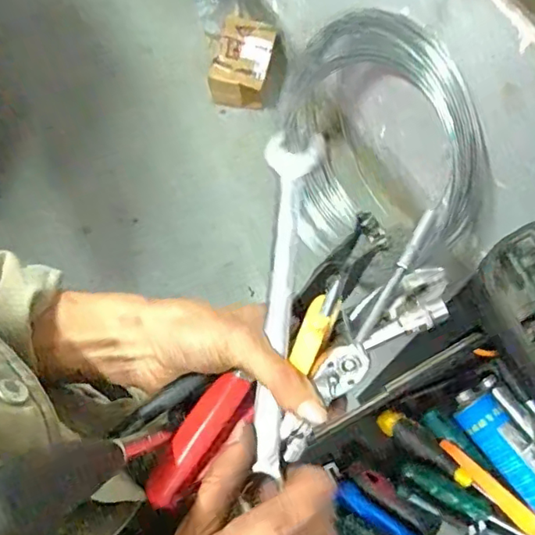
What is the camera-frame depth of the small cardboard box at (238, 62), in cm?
170.7
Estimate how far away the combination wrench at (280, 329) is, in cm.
34.2
